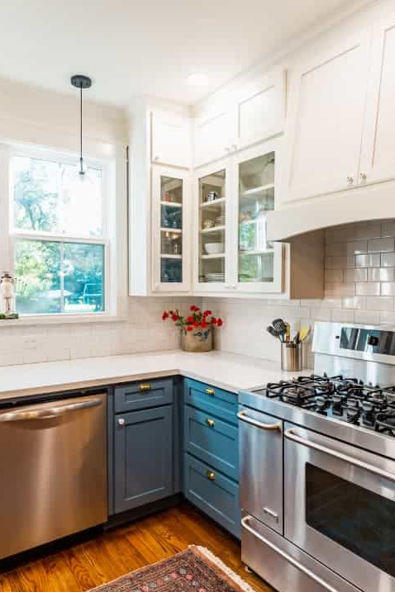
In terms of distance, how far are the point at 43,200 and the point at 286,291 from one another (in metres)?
1.81

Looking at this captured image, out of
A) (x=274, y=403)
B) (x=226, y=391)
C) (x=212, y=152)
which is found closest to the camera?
(x=274, y=403)

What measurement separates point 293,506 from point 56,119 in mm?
2750

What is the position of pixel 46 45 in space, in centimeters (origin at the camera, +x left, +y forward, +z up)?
(82, 236, 136)

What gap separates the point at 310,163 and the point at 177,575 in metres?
2.14

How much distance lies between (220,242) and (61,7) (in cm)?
157

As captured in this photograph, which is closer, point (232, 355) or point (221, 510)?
point (221, 510)

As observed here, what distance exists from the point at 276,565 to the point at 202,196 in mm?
2266

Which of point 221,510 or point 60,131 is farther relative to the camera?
point 60,131

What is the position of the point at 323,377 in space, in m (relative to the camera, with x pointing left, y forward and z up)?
(-0.65, 2.25, -0.42)

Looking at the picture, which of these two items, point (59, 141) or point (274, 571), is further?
point (59, 141)

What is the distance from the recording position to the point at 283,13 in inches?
83.5

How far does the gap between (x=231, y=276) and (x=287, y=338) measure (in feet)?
1.74

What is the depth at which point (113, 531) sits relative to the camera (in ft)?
8.38

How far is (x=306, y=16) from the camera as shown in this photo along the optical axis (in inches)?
84.5

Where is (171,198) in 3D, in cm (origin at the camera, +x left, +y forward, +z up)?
(19, 310, 69)

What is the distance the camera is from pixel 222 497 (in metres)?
2.39

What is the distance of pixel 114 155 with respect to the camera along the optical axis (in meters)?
3.20

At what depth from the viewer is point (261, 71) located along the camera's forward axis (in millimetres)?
2553

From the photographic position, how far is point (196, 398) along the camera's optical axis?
2.60 m

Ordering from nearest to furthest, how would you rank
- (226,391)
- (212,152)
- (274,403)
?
1. (274,403)
2. (226,391)
3. (212,152)

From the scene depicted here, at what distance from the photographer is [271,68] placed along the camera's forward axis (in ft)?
8.16

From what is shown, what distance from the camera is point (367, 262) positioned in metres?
2.33
